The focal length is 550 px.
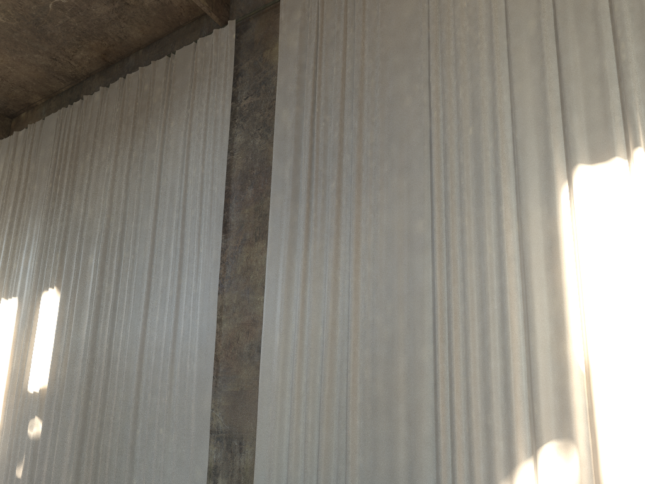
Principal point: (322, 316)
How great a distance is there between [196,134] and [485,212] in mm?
5477

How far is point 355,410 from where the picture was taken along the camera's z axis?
6744 millimetres

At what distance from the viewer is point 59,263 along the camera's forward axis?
10968 mm

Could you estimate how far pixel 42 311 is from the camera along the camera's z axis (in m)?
11.0

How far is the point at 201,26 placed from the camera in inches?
410

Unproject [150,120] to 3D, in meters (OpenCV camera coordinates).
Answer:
(-3.20, -3.66, 10.32)

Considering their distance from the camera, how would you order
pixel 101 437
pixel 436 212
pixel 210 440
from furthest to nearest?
pixel 101 437, pixel 210 440, pixel 436 212

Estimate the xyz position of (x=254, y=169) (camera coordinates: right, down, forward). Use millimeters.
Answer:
(-1078, -2351, 8816)

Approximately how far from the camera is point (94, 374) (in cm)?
975

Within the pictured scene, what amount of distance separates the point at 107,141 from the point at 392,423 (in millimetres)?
8328

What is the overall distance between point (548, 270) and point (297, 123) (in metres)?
4.40

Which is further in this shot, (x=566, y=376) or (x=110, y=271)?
(x=110, y=271)

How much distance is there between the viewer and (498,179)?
633 centimetres

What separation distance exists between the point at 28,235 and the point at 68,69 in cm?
372

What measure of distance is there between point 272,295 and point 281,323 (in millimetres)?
480

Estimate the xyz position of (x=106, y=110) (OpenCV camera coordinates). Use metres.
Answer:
(-4.40, -4.20, 11.28)

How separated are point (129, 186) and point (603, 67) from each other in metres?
7.95

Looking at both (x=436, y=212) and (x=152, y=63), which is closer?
(x=436, y=212)

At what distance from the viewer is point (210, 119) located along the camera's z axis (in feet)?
30.9

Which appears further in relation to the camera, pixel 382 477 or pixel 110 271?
pixel 110 271

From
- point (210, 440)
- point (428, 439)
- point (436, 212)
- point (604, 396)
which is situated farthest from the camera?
point (210, 440)

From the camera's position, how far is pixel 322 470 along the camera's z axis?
6746mm

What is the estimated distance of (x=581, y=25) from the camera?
6.22m
